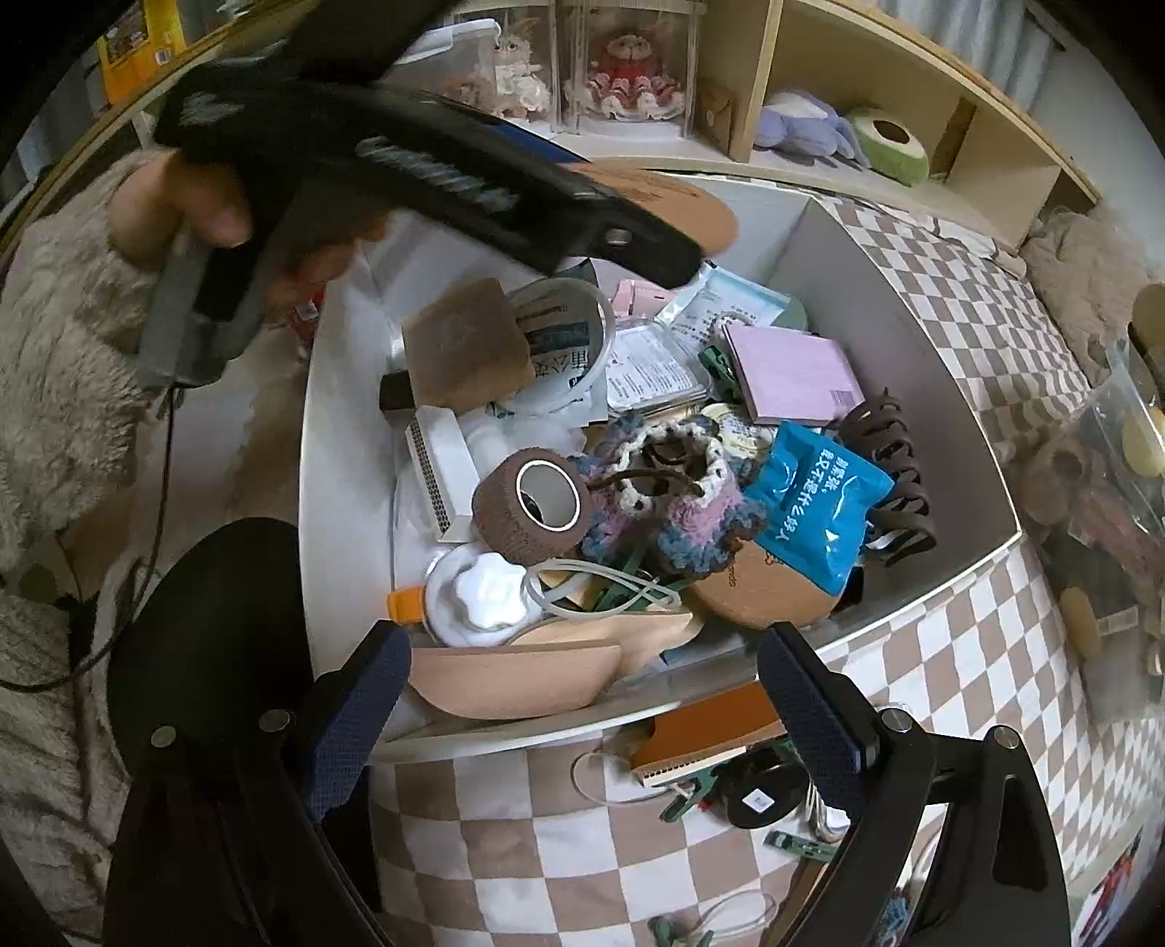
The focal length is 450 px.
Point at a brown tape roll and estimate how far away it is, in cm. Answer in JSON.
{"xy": [531, 508], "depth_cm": 16.8}
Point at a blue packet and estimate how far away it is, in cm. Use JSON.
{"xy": [819, 491], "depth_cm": 18.5}
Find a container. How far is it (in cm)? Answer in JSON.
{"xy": [791, 245], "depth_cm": 27.5}
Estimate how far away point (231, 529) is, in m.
0.205
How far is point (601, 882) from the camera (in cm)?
17.1
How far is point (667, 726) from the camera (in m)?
0.183
